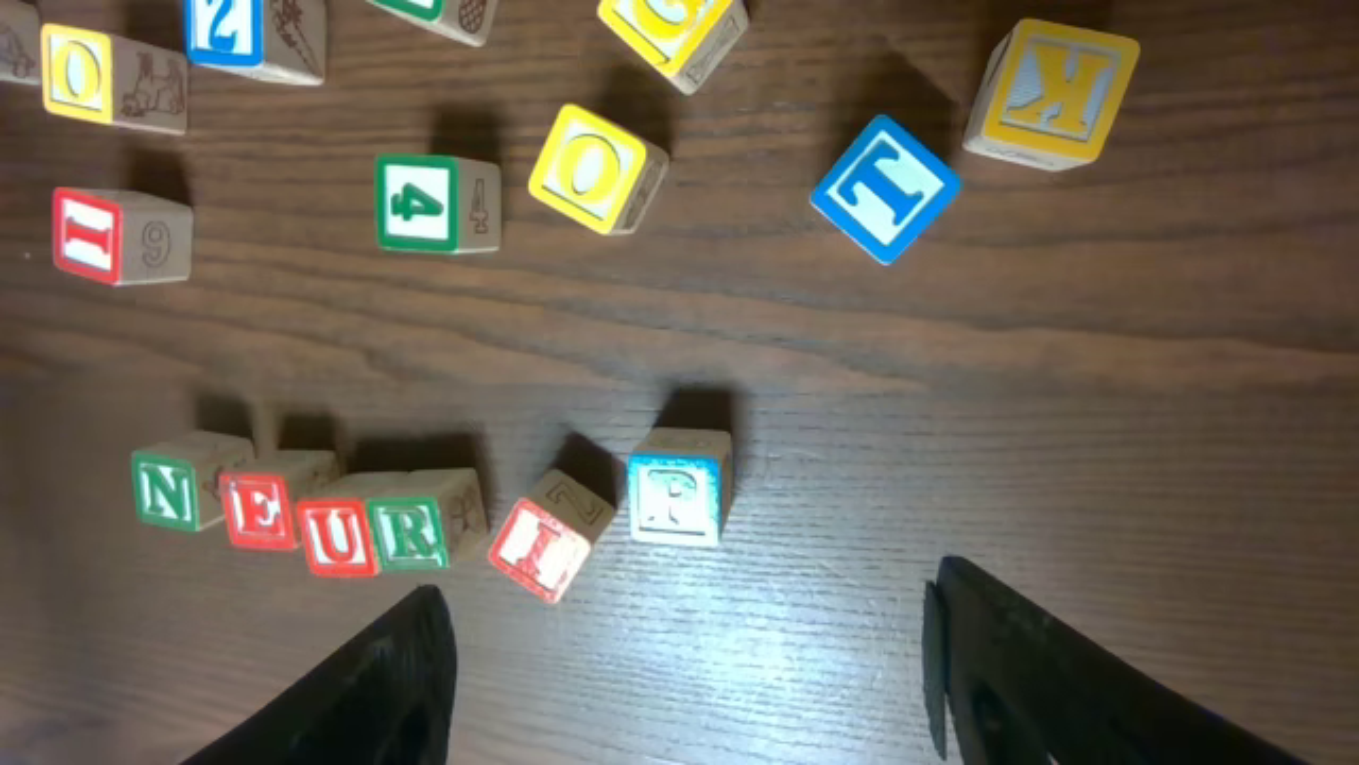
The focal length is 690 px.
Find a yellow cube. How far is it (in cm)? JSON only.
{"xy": [597, 179], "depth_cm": 20.6}
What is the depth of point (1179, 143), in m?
0.20
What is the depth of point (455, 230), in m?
0.22
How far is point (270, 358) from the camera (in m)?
0.28
